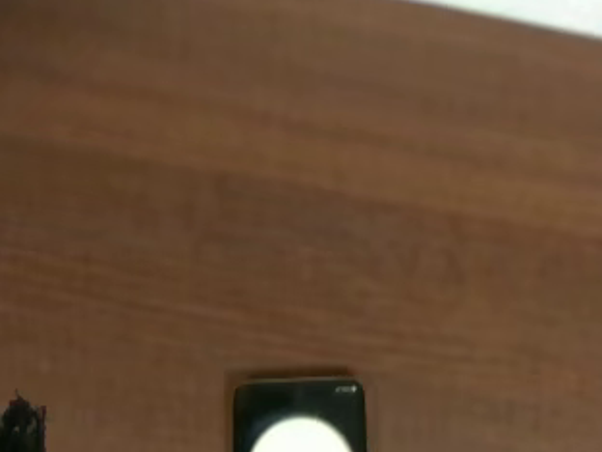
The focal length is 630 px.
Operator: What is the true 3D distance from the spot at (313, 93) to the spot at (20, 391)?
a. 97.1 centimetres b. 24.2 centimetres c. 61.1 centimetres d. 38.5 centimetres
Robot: b
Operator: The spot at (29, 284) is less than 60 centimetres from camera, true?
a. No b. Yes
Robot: b
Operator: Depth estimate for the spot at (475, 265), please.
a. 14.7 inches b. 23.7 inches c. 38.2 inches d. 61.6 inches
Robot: a
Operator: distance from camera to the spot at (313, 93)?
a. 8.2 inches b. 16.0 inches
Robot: b
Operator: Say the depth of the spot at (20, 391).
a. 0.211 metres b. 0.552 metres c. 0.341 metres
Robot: c
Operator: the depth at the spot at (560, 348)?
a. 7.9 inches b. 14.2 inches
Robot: b
